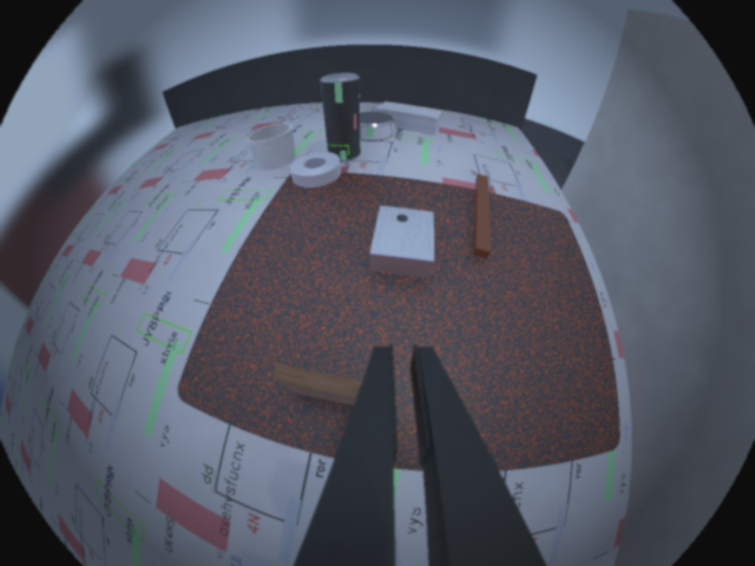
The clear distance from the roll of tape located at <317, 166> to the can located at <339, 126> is 0.6 cm.
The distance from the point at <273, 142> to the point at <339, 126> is 10.1 cm.
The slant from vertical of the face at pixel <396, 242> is 90°.
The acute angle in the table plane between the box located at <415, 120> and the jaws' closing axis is 20°.
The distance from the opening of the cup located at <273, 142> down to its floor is 5.2 cm.
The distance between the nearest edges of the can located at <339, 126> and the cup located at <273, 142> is 5.4 cm.
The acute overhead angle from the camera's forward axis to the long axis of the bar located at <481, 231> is 16°.
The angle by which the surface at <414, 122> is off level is 90°.
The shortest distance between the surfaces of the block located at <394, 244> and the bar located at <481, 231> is 4.7 cm.
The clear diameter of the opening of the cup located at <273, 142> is 6.8 cm.
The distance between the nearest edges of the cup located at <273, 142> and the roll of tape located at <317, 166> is 3.0 cm.
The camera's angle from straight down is 34°.
